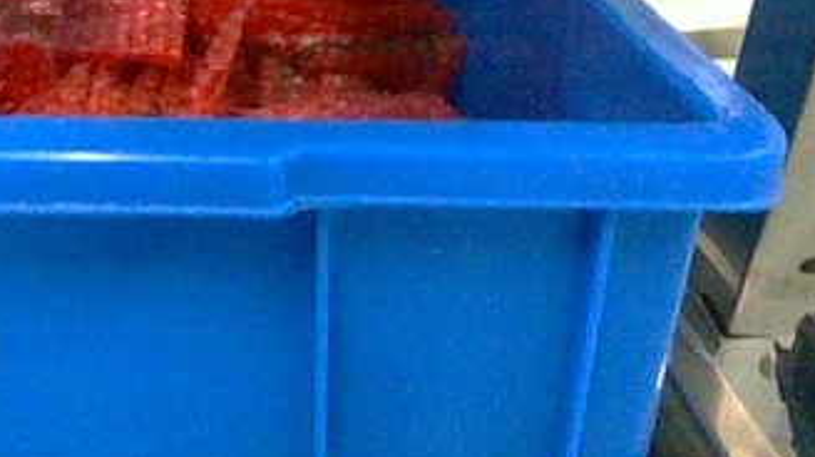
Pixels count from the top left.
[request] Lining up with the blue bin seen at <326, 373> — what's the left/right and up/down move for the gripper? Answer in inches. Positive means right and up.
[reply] [+0.0, -4.5]
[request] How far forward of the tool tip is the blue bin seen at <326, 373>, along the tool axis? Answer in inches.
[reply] 4.3
